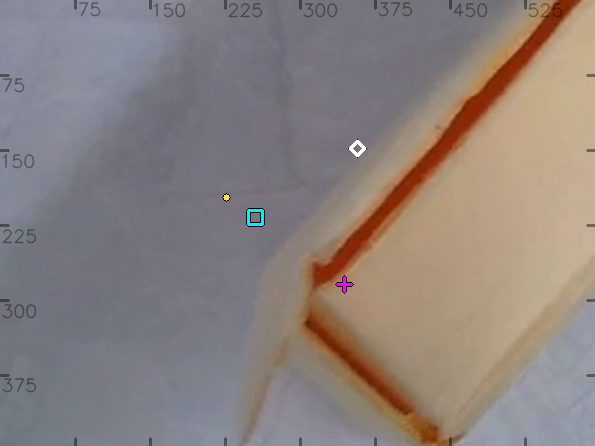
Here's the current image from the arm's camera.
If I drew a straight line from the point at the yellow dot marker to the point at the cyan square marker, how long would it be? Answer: about 1.1 centimetres
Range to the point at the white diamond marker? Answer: about 27.9 centimetres
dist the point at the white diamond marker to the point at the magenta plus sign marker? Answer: about 12.5 centimetres
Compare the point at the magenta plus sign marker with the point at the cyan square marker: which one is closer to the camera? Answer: the point at the magenta plus sign marker
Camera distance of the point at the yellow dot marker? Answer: about 27.8 centimetres
